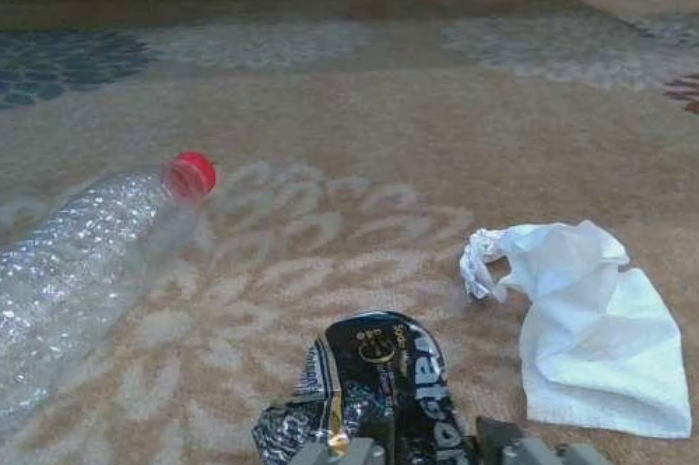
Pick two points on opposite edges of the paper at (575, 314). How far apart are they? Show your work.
True span ~ 11.4 cm
Endpoints: (531, 224), (633, 433)
Span in the image = sqrt((633 - 531)**2 + (433 - 224)**2) = 233 px
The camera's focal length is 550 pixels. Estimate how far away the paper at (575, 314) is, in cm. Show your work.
Distance from the camera = focal length * true span / span in the image = 550 * 11.4 / 233 = 26.9 cm
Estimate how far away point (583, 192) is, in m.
0.449
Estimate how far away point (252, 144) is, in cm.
51.2
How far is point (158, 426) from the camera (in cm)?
25.7
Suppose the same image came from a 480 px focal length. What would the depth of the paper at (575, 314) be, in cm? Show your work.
Distance from the camera = focal length * true span / span in the image = 480 * 11.4 / 233 = 23.5 cm
